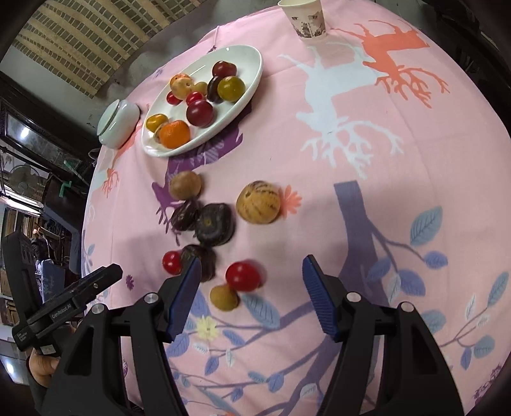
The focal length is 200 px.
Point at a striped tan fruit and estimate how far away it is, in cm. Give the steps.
Location: (258, 201)
Edges: (237, 198), (281, 207)
Size in the image = √((281 - 237)² + (207 - 198)²) = 45 px
Real size ≈ 4.1 cm
Distance = focal length × real size / size in the image = 200 × 4.1 / 45 = 18.2 cm
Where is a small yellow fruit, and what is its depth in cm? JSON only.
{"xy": [224, 297], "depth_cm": 17.5}
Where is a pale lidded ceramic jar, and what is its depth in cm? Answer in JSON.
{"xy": [118, 123], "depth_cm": 36.5}
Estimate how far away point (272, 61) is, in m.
0.257
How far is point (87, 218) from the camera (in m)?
0.407
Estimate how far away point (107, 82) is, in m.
0.757
